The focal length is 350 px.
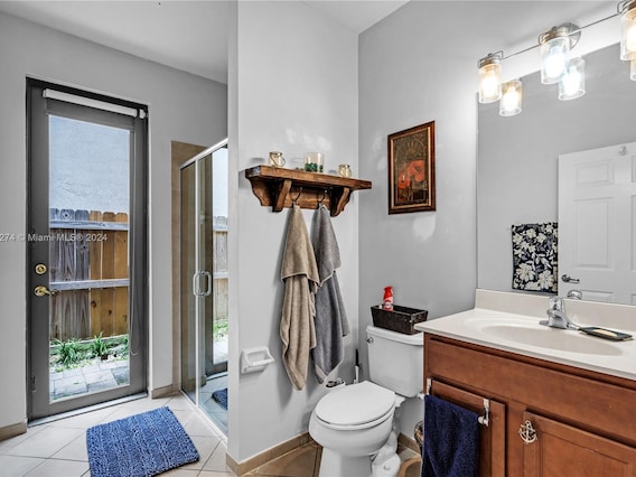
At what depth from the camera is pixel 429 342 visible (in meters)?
1.39

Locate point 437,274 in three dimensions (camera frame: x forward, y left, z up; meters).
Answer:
(1.93, -0.66, -0.20)

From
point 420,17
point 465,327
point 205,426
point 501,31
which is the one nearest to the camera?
point 465,327

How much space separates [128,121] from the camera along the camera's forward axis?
9.09ft

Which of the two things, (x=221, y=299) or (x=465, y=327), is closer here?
(x=465, y=327)

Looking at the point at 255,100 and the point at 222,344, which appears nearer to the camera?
the point at 255,100

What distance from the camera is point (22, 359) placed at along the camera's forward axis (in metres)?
2.27

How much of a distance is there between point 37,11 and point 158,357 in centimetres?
247

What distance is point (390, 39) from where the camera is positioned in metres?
2.21

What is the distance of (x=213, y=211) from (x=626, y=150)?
221 centimetres

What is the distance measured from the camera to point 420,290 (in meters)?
2.02

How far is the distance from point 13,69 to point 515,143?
9.78ft

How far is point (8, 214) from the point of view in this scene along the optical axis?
2220mm

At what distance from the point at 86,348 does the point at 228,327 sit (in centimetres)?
138

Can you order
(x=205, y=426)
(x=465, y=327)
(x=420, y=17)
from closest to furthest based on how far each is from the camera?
(x=465, y=327), (x=420, y=17), (x=205, y=426)

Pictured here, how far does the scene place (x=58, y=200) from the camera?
8.10ft

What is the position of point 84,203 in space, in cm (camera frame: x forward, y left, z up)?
(256, 169, 26)

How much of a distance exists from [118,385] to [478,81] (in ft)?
10.4

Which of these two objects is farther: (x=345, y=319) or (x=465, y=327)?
(x=345, y=319)

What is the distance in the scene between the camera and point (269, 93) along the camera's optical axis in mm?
1999

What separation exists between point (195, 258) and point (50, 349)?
3.72 ft

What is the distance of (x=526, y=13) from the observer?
1.58 meters

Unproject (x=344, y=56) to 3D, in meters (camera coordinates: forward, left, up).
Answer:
(2.37, -0.18, 1.23)
